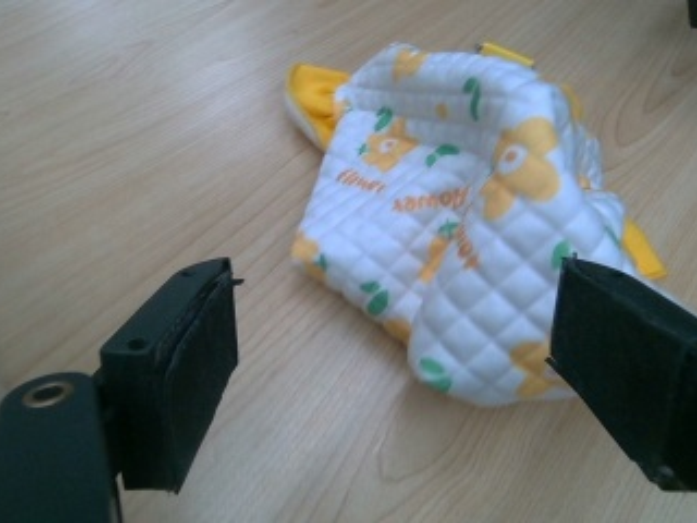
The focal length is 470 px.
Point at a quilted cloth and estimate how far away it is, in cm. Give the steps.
Pixel: (493, 136)
Edges: (458, 53), (467, 400)
Size in pixels = sqrt((467 - 458)^2 + (400 - 53)^2) = 347 px
True size ≈ 13.6 cm
Distance = focal length * true size / size in pixels = 470 * 13.6 / 347 = 18.4 cm
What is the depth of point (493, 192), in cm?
15.7
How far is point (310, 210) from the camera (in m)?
0.21
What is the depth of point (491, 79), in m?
0.18
